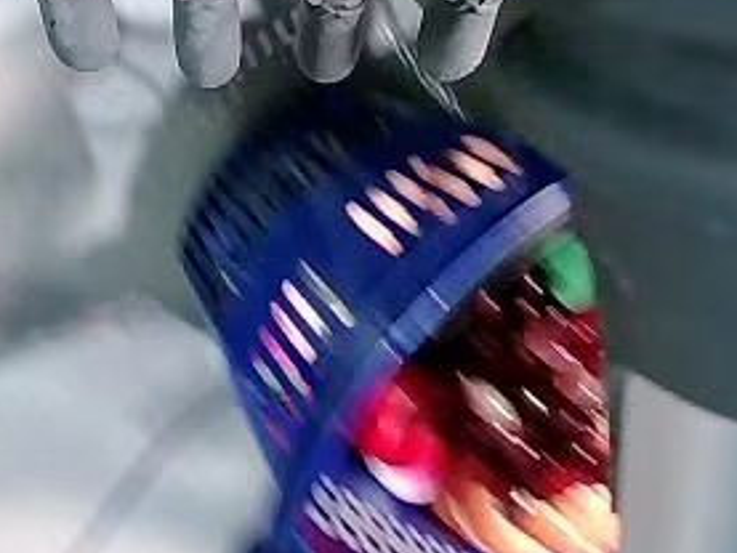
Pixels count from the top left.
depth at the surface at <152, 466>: 83.6 cm
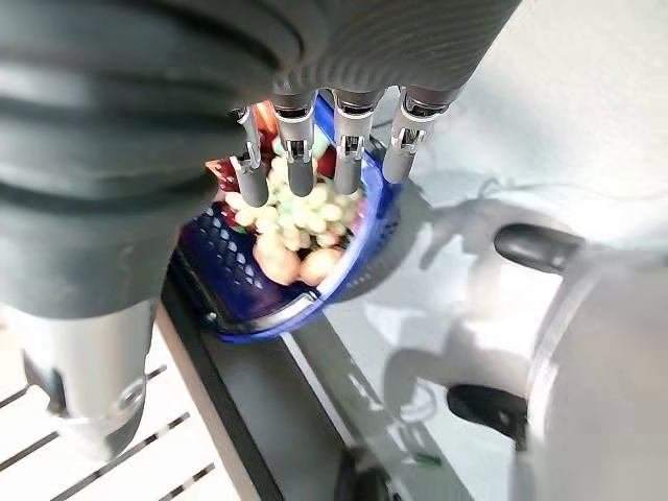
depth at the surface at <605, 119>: 54.4 cm
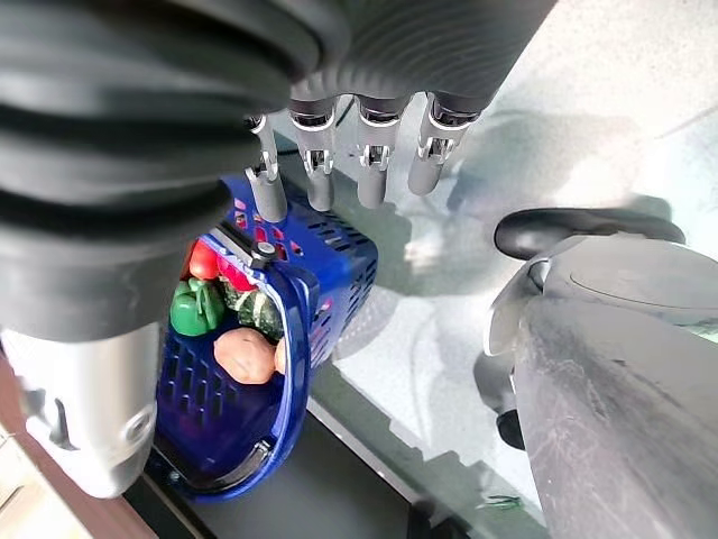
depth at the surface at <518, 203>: 51.0 cm
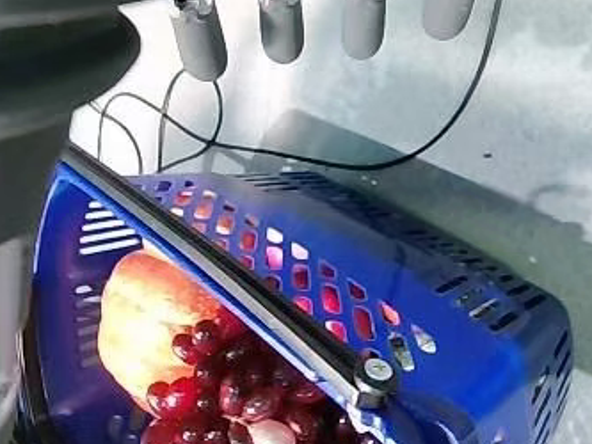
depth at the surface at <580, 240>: 53.1 cm
